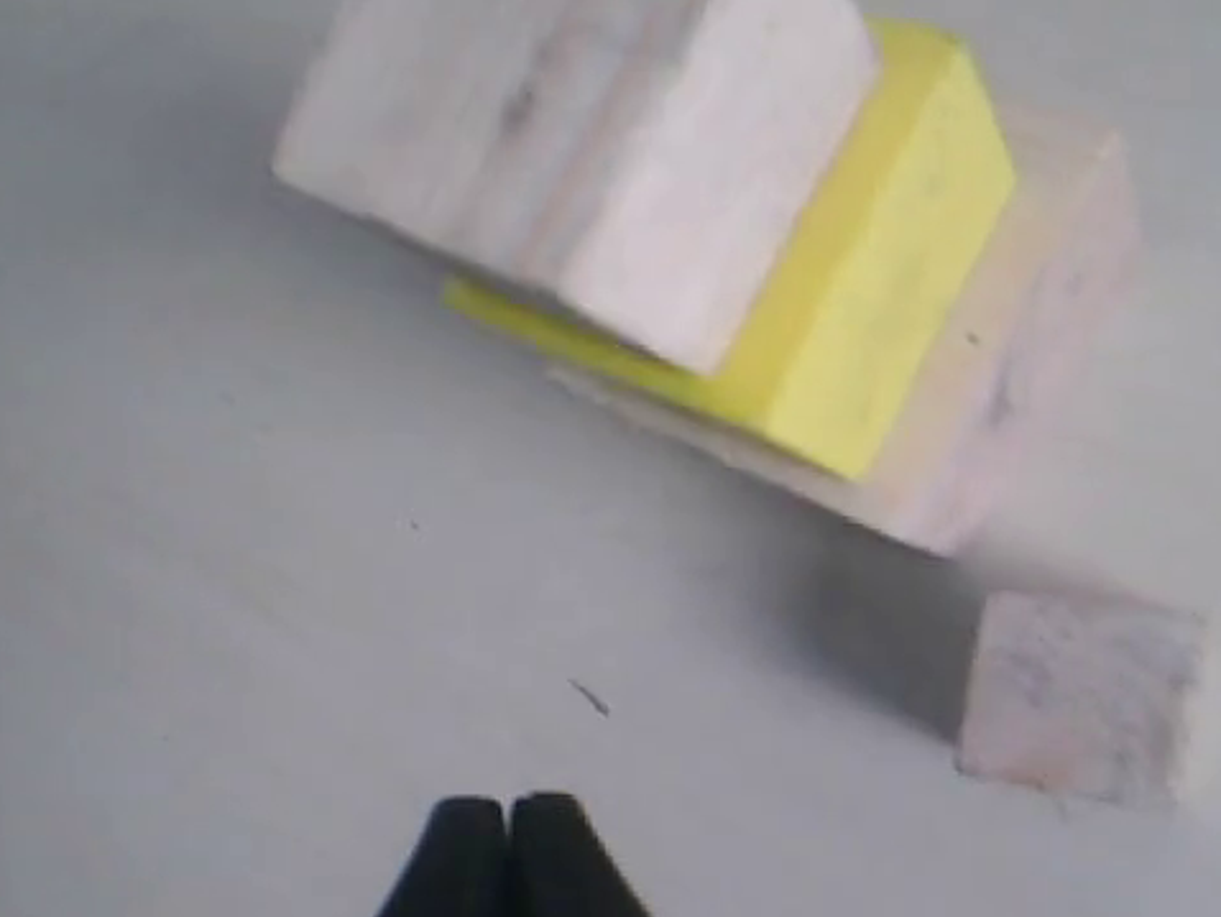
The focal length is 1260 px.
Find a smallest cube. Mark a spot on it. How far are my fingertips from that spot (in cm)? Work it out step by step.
Where the fingertips would meet: at (507, 893), depth ≈ 12.0 cm
Smallest cube: at (1084, 685), depth ≈ 24.1 cm
Forward = object depth − fingertip depth = 24.1 − 12.0 = 12.1 cm
Right of the fingertips ≈ 11.1 cm
Down from the fingertips ≈ -0.6 cm
Total distance = √(forward² + right² + down²) = √(12.1² + 11.1² + (-0.6)²) = 16.4 cm
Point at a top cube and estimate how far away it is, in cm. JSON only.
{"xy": [616, 144], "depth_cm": 13.7}
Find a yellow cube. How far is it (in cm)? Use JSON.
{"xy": [890, 238], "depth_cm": 18.2}
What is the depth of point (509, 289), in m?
0.161
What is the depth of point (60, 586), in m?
0.443
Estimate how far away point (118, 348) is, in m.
0.439
